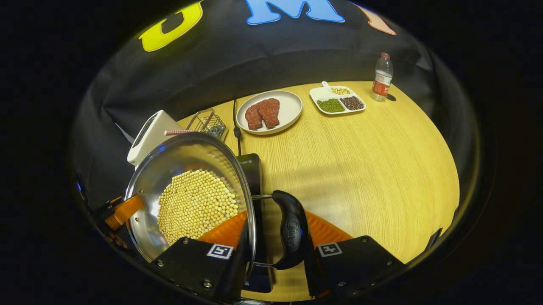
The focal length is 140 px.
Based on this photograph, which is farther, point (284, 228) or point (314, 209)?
point (314, 209)

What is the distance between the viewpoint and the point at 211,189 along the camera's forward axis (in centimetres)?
18.7

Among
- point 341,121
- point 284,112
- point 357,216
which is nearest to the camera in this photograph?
point 357,216

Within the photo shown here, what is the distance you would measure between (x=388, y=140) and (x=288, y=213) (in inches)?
13.29

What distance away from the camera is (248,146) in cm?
35.8

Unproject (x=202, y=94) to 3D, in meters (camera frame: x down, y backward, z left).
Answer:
(-0.293, -0.465, 0.295)

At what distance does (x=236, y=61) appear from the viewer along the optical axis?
356 millimetres

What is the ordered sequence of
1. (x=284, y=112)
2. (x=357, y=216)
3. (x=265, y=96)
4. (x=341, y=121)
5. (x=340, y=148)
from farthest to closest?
(x=265, y=96), (x=284, y=112), (x=341, y=121), (x=340, y=148), (x=357, y=216)

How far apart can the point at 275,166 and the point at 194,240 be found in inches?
9.95

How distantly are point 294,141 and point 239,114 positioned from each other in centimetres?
20.7

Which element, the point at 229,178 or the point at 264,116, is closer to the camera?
the point at 229,178

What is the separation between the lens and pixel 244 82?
450 mm

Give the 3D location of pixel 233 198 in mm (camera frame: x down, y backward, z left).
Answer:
(66, -172, 54)

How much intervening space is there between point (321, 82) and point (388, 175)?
0.47 metres

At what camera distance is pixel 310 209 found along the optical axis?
0.763 feet

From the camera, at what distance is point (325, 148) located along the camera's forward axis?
0.30m

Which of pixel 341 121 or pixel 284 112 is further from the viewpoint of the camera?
pixel 284 112

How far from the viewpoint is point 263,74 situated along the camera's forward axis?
16.80 inches

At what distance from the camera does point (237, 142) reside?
14.59 inches

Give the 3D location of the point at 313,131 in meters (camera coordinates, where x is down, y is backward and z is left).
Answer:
(-0.072, -0.335, -0.105)

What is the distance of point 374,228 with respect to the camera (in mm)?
168

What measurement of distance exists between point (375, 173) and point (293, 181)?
185mm

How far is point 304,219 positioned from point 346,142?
0.851 ft
